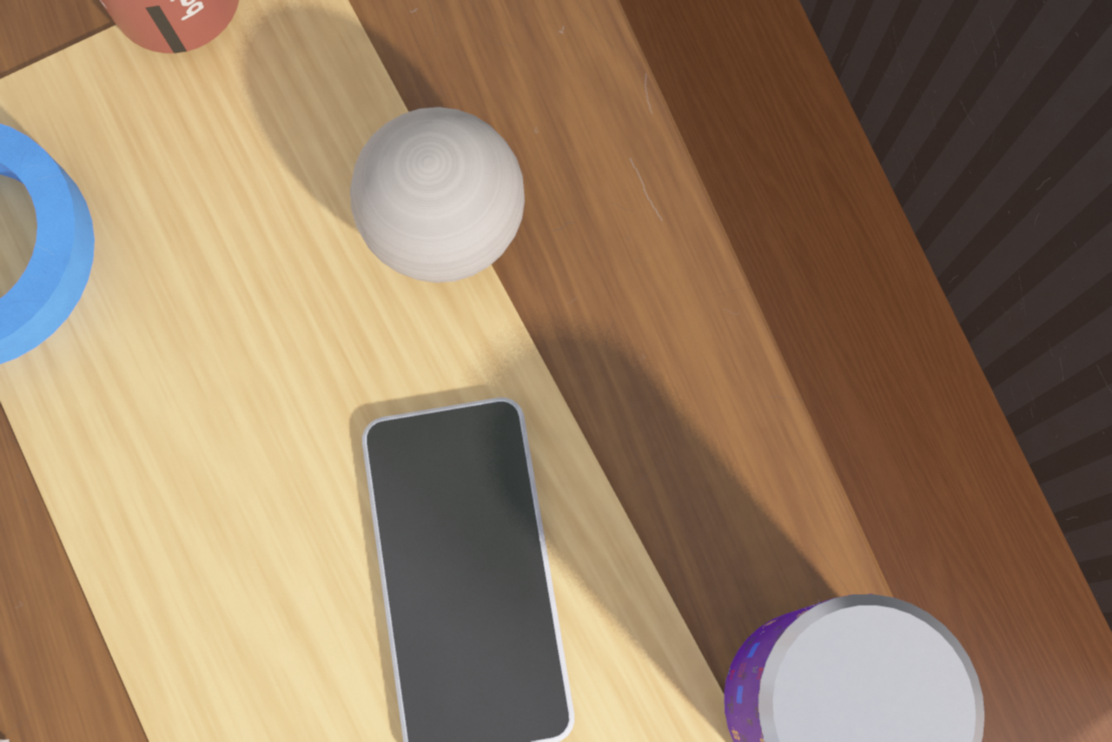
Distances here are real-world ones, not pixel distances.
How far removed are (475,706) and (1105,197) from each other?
0.66m

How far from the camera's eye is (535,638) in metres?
0.54

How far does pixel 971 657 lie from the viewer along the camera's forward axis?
1232mm

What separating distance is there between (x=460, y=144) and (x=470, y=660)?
0.21 m

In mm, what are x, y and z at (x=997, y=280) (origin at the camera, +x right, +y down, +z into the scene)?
(397, -82, 1182)

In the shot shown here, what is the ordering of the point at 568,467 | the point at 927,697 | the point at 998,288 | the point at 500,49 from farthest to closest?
the point at 998,288 > the point at 500,49 > the point at 568,467 > the point at 927,697

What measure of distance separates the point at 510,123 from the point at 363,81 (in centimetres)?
7.0

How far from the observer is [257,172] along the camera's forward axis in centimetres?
59.2

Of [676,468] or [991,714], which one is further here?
[991,714]

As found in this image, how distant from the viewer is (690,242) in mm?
585

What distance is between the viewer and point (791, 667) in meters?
0.43

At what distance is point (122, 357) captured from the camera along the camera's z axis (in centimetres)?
57.3

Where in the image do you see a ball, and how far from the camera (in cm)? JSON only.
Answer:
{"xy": [437, 195], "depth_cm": 51.4}

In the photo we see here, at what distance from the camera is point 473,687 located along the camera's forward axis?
20.91 inches

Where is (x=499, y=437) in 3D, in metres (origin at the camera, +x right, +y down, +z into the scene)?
(-0.024, 0.028, 0.555)

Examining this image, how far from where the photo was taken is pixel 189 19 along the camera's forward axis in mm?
578

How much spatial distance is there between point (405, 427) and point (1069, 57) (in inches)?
24.27

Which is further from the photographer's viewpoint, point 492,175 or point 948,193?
point 948,193
